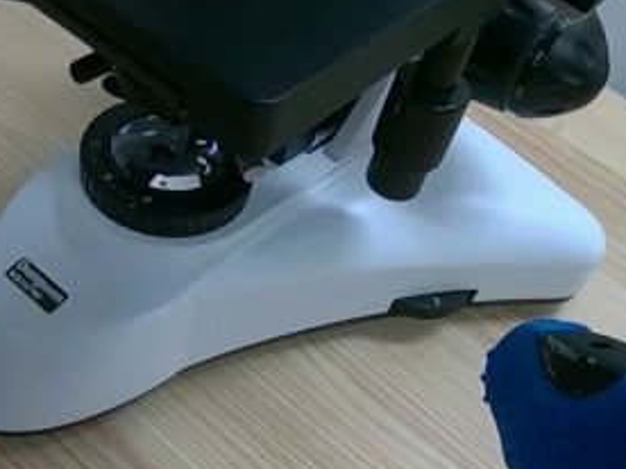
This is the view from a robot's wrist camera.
Q1. Is the microscope located at (271,225) less than 17 cm away from where the picture was taken?
A1. No.

Q2. Give an estimate of the distance between the spot at (466,10) and the microscope located at (271,225).
A2. 11.7 cm.

Q3. How far into the scene is the spot at (386,229), counting from the camera?
A3. 37.1 cm.

Q4. What distance is there between the spot at (146,173) and the spot at (565,182)?
A4. 28.2 cm.

Q5. Which sits closer to the camera, the spot at (146,173) or the spot at (565,182), in this frame?
A5. The spot at (146,173).

